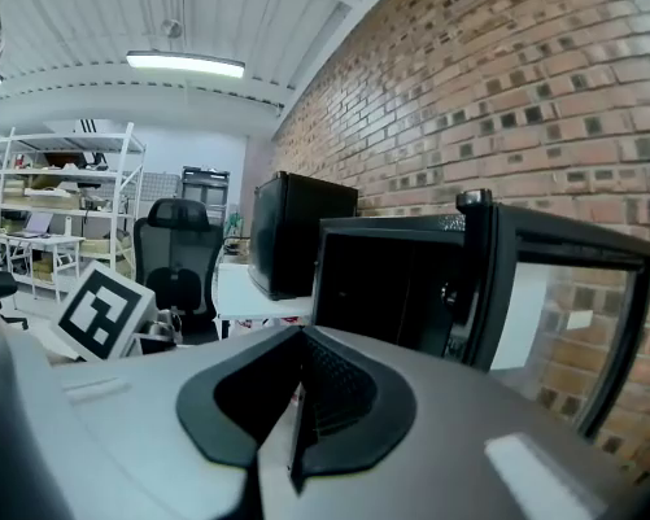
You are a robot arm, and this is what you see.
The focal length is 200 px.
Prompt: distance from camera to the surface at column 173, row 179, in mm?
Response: 2417 mm

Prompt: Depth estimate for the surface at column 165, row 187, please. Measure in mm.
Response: 2366 mm

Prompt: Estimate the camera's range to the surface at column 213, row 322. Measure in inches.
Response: 38.2 in

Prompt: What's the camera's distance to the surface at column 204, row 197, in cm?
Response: 453.3 cm

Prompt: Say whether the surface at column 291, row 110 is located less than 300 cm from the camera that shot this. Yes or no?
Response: yes

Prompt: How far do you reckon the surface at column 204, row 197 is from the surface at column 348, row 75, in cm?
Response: 504.8 cm

